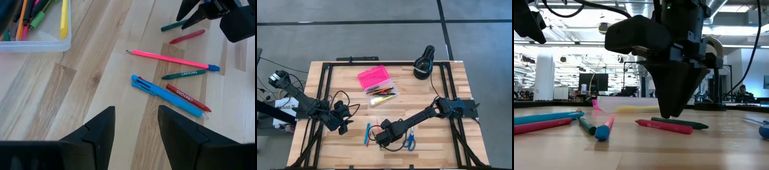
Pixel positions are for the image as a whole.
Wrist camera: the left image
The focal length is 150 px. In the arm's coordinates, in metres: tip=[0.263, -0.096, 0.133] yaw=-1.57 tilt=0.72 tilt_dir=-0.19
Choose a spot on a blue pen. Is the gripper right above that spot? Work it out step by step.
Blue pen: at (167, 94)
Where the gripper would land: (115, 129)
Gap right in the picture ≈ 0.086 m
Gap up in the picture ≈ 0.058 m
Picture right, in the arm's axes = (cos(yaw), sin(yaw)) = (cos(-1.57), sin(-1.57)) = (0.001, -1.000)
Picture up, in the arm's axes = (-sin(yaw), cos(yaw)) = (1.000, 0.001)
Move = gap right × picture right + gap up × picture up = 0.086 × (0.001, -1.000) + 0.058 × (1.000, 0.001) = (0.058, -0.086) m
New position = tip + move = (0.263, -0.096) + (0.058, -0.086) = (0.321, -0.182) m
Length of the move = √(0.058² + (-0.086)²) = 0.104 m
Lined up (within 0.02 m)? 0.104 ≥ 0.02, so no
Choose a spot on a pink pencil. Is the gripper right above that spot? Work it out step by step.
Pink pencil: at (170, 59)
Where the gripper would land: (115, 129)
Gap right in the picture ≈ 0.099 m
Gap up in the picture ≈ 0.128 m
Picture right, in the arm's axes = (cos(yaw), sin(yaw)) = (cos(-1.57), sin(-1.57)) = (0.001, -1.000)
Picture up, in the arm's axes = (-sin(yaw), cos(yaw)) = (1.000, 0.001)
Move = gap right × picture right + gap up × picture up = 0.099 × (0.001, -1.000) + 0.128 × (1.000, 0.001) = (0.128, -0.099) m
New position = tip + move = (0.263, -0.096) + (0.128, -0.099) = (0.391, -0.195) m
Length of the move = √(0.128² + (-0.099)²) = 0.162 m
Lined up (within 0.02 m)? 0.162 ≥ 0.02, so no
